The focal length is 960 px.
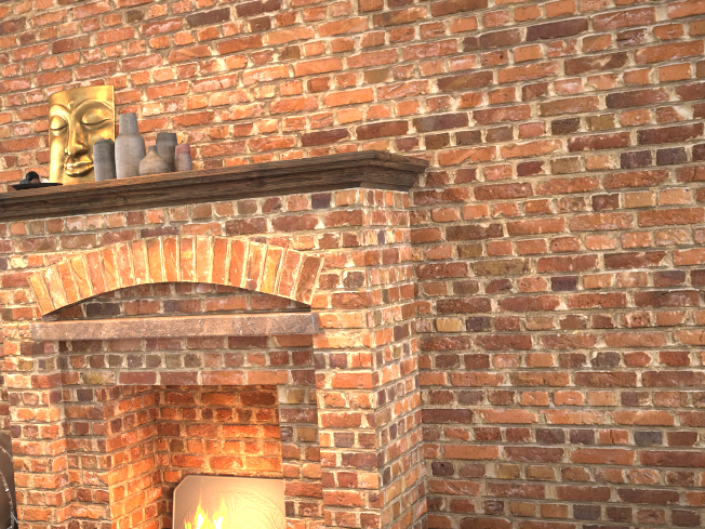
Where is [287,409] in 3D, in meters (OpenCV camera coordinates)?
(-0.27, 0.59, 3.87)

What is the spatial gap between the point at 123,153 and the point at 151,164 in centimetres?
26

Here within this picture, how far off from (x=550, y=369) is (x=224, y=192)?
1.49 metres

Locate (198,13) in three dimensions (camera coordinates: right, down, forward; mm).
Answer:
(-718, -1166, 4471)

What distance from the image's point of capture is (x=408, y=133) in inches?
161

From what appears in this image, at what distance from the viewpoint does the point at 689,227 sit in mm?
3696

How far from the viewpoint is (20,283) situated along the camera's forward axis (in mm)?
4250

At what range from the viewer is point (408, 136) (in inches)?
162

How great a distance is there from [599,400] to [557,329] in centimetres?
32

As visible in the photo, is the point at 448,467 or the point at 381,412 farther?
the point at 448,467

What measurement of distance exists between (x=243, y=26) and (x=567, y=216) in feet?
5.55

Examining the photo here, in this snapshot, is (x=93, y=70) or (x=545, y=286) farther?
(x=93, y=70)

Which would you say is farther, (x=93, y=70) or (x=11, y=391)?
(x=93, y=70)

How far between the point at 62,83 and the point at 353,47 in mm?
1581

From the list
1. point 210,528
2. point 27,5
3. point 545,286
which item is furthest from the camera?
point 27,5

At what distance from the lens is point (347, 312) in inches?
144

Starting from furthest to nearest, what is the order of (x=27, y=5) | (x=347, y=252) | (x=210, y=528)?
(x=27, y=5) > (x=210, y=528) > (x=347, y=252)

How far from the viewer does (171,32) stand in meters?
4.53

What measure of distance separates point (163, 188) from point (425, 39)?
1.25 meters

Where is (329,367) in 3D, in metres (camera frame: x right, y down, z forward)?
(-0.09, 0.40, 3.68)

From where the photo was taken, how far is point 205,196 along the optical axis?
12.6ft

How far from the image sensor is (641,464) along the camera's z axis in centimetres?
379

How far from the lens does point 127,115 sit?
4382mm
